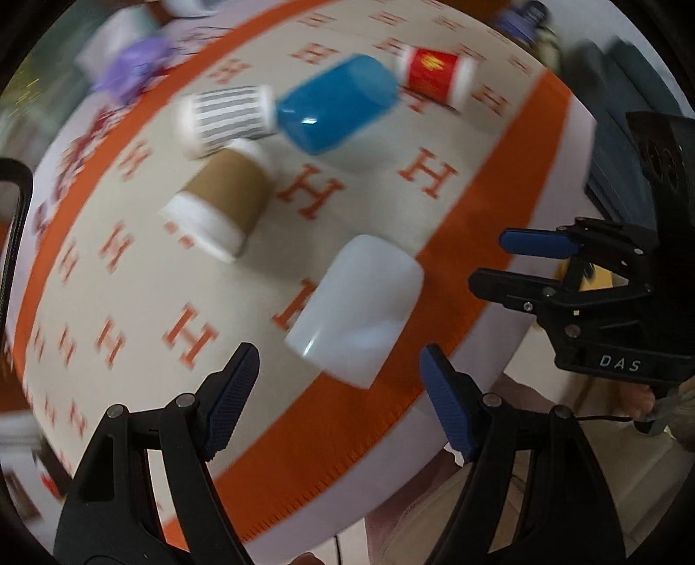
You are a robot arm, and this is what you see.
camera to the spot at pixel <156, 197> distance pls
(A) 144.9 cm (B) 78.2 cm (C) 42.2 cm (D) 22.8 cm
(D)

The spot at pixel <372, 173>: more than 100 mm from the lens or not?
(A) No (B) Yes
(B)

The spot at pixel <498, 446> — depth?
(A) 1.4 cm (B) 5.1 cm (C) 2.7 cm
(B)

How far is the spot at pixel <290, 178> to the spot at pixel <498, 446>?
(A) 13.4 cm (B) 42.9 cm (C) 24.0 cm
(C)

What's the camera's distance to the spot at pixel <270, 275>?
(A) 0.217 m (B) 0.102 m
(A)

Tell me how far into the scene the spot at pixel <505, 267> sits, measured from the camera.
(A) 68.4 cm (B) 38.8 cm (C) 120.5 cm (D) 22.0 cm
(D)

